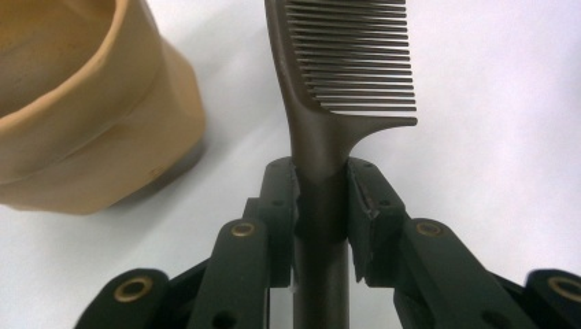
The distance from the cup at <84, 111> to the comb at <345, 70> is 67 millimetres.
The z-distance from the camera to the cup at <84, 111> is 66 millimetres.
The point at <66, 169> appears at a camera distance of 78 millimetres.
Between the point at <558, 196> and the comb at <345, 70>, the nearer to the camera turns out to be the comb at <345, 70>.
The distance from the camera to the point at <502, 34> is 192 millimetres.
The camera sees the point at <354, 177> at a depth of 86 millimetres.
